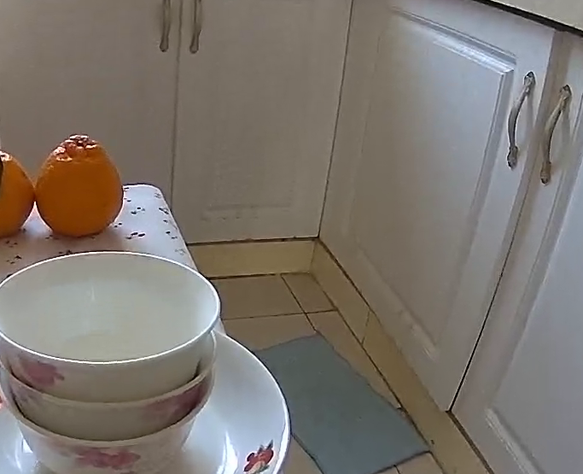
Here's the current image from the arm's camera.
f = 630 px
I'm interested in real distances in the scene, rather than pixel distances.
- How far is it from the point at (150, 228) over to the point at (538, 250)?
- 0.58 m
- How far is it from the point at (358, 301) over to the point at (376, 155)?
- 0.33 m
- How far is it from the point at (364, 63) over to the point at (248, 27)?
- 0.26 m
- How far from the camera would you say the point at (358, 301) is?
- 1.42 m
